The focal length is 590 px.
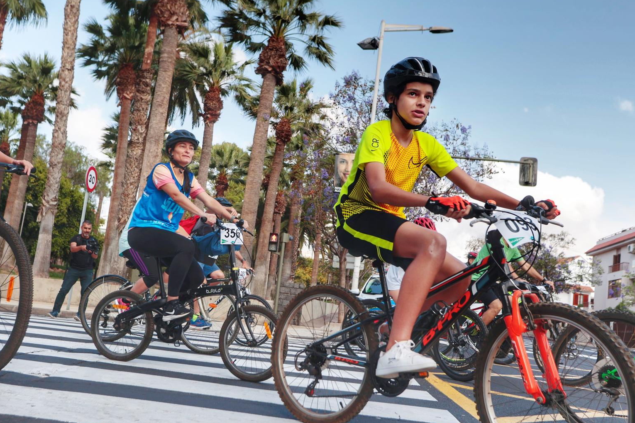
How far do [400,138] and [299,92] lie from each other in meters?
28.4

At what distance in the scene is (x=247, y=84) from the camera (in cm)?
2781

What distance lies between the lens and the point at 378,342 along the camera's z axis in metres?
3.17

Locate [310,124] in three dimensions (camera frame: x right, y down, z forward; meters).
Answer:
(-0.40, -4.55, 31.07)

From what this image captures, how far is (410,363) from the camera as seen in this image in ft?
9.07

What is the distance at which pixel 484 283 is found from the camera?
2.90 metres

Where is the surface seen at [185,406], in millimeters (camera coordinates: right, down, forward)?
(-767, 1134, 3364)

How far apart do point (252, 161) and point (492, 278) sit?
17301 mm

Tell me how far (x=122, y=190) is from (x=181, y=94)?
6858 millimetres

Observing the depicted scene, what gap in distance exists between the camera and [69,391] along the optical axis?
11.3 feet

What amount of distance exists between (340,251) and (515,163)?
12165 mm

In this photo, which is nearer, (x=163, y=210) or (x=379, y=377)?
(x=379, y=377)

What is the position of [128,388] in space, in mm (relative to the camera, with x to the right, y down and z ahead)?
(-1237, 1163, 3772)

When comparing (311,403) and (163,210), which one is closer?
(311,403)

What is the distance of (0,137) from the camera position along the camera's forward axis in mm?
39657

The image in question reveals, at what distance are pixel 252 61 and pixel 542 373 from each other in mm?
24848

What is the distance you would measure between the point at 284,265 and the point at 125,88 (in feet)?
53.5

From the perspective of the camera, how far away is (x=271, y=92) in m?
20.9

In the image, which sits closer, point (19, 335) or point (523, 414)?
point (523, 414)

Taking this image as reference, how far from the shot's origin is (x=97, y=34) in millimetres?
24646

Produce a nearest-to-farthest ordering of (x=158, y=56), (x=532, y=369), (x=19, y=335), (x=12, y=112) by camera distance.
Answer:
(x=532, y=369) < (x=19, y=335) < (x=158, y=56) < (x=12, y=112)

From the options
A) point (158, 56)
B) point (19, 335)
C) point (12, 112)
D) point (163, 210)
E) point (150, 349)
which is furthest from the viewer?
point (12, 112)

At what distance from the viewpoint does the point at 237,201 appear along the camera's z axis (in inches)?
1796
